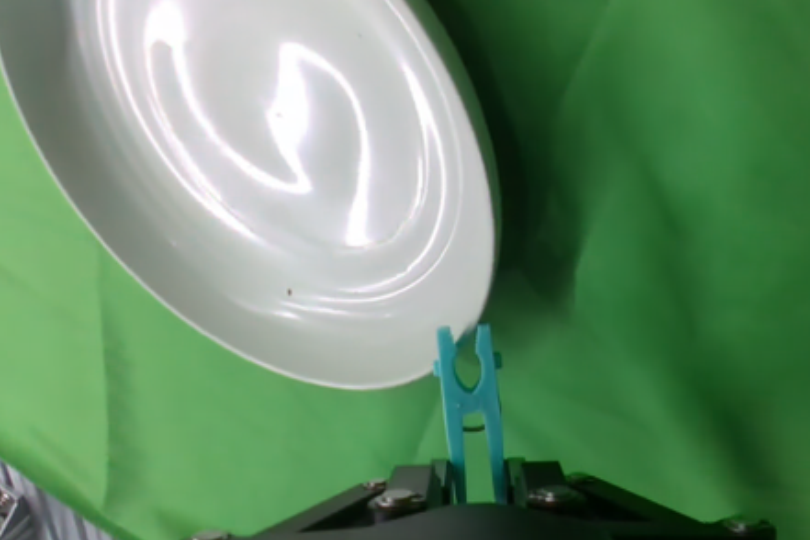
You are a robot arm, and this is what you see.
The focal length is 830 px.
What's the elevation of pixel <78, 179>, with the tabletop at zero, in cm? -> It's 3.1 cm up.
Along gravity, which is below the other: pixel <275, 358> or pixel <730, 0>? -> Pixel <730, 0> is lower.
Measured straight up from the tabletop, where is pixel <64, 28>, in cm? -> It's 1.9 cm up.
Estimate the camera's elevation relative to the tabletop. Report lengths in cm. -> The camera is at 19.0 cm.
